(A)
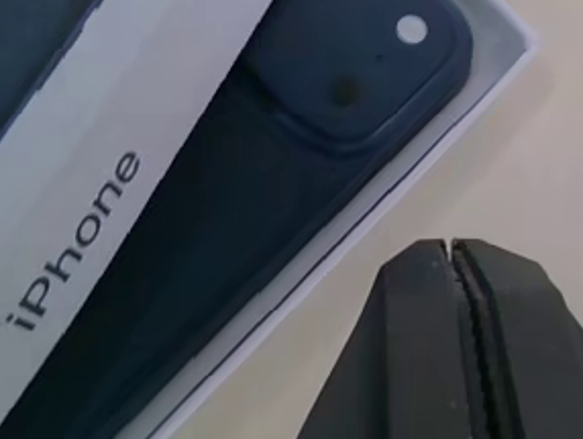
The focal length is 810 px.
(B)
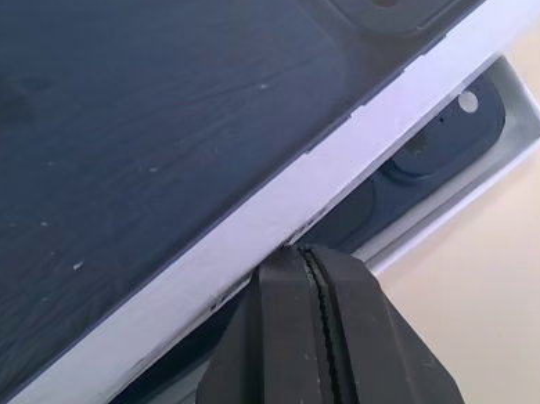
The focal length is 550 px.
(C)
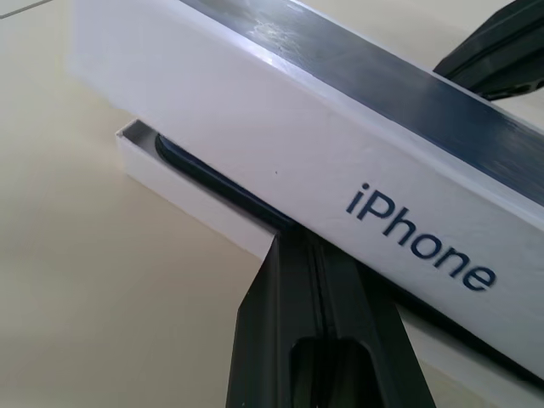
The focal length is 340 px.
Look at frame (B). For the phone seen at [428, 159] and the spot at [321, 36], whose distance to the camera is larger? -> The phone seen at [428, 159]
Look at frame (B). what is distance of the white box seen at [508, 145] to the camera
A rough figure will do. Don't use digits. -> One hundred fifty-four millimetres
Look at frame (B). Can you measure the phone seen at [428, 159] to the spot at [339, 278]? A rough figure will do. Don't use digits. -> Seventy-two millimetres
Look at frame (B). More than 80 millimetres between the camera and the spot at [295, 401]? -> No
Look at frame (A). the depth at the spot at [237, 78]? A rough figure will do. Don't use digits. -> One hundred sixty-two millimetres
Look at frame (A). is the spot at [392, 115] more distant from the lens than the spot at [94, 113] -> Yes
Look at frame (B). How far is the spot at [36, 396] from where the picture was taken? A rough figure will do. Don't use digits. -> Eighty-two millimetres
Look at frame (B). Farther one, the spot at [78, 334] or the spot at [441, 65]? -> The spot at [441, 65]
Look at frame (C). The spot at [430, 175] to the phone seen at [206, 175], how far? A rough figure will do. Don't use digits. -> Fifty-eight millimetres
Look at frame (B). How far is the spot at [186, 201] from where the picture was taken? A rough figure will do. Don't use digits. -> Ninety-two millimetres
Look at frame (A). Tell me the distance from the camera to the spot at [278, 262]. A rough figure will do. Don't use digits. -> One hundred fifty-six millimetres
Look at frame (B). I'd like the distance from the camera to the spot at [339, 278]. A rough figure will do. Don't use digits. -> Eighty millimetres
